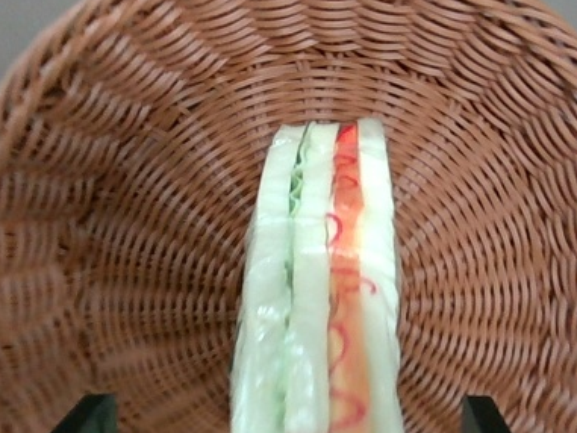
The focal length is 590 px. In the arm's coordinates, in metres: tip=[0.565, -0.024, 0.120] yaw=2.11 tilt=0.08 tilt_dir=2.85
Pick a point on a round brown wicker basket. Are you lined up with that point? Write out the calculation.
Round brown wicker basket: at (88, 250)
Going straight down, the gripper lands at: (293, 404)
Error right in the picture ≈ -0.093 m
Error up in the picture ≈ 0.026 m
Picture right, in the arm's axes = (cos(yaw), sin(yaw)) = (cos(2.11), sin(2.11)) = (-0.513, 0.858)
Picture up, in the arm's axes = (-sin(yaw), cos(yaw)) = (-0.858, -0.513)
Move = error right · picture right + error up · picture up = -0.093 · (-0.513, 0.858) + 0.026 · (-0.858, -0.513) = (0.025, -0.093) m
Target = tip + move = (0.565, -0.024) + (0.025, -0.093) = (0.590, -0.117) m
Length of the move = √(0.025² + (-0.093)²) = 0.096 m
Lined up (within 0.02 m)? 0.096 ≥ 0.02, so no
